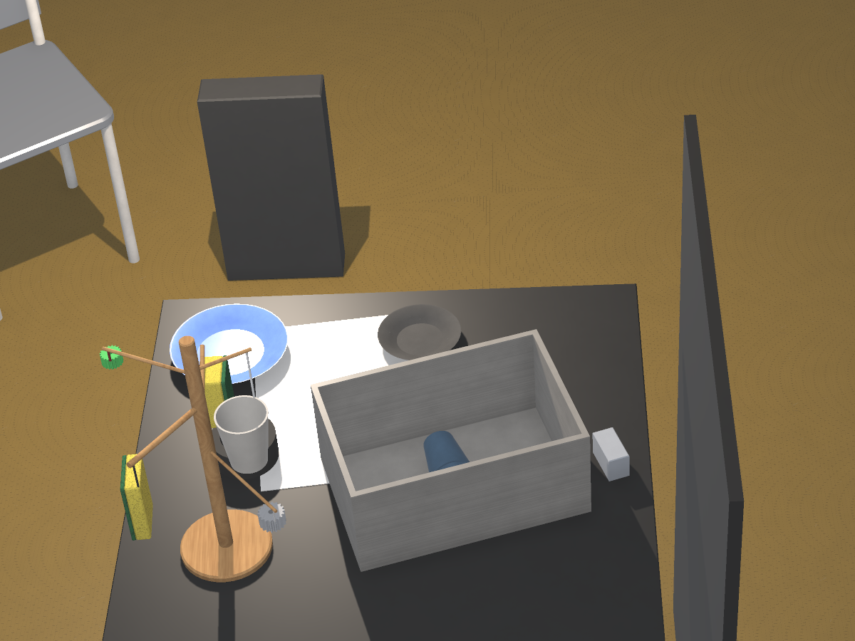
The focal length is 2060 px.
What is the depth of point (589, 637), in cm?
308.3
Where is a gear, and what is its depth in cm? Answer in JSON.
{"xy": [114, 358], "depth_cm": 304.0}
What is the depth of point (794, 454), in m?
4.593
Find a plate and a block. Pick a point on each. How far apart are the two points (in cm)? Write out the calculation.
Plate: pixel (419, 331), depth ≈ 360.6 cm
Block: pixel (610, 454), depth ≈ 329.6 cm
Offset across the image ≈ 36.5 cm
Depth offset = 360.6 - 329.6 = 31.0 cm
Total distance = sqrt(offset across the image^2 + depth offset^2) = sqrt(36.5^2 + 31.0^2) = 47.9 cm
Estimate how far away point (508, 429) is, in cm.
341.4
